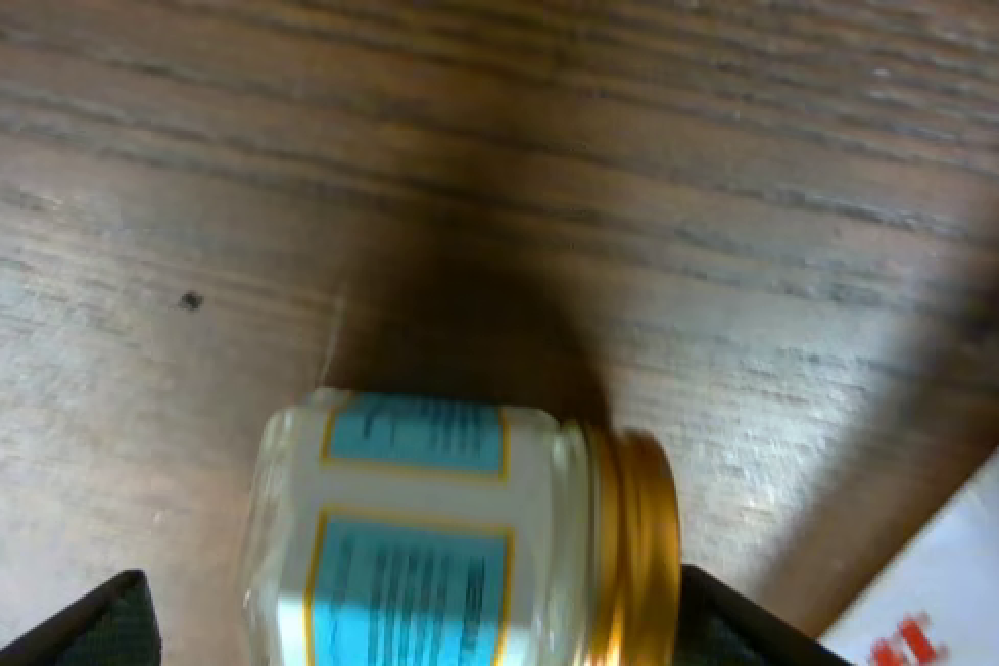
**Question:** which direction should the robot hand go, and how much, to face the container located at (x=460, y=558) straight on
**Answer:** 0.6cm to the right and 1.8cm up

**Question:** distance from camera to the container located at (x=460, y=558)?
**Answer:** about 7.8cm

